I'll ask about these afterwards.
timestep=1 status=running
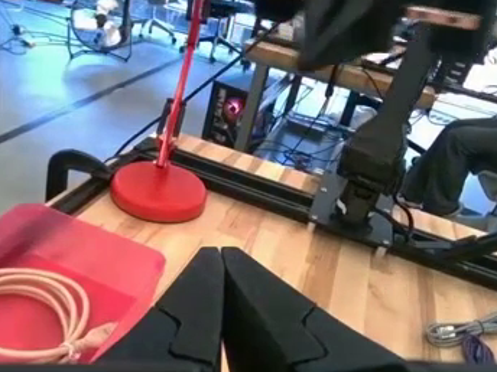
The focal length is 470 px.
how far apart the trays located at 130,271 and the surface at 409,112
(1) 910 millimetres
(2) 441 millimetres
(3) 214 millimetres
2
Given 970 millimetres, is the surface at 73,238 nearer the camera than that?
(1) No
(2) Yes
2
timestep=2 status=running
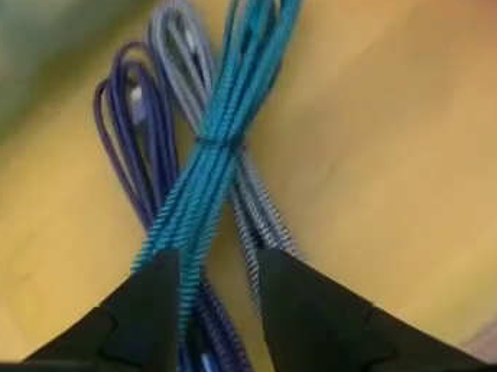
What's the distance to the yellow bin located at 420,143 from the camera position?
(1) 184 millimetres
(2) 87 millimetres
1
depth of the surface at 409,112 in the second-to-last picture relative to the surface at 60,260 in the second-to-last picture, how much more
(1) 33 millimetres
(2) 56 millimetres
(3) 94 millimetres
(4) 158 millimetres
4
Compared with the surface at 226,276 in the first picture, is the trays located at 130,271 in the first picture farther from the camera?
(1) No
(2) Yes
2
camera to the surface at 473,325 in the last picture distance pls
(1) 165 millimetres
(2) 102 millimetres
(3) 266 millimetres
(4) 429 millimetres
1
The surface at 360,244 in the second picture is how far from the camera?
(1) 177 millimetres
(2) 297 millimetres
1
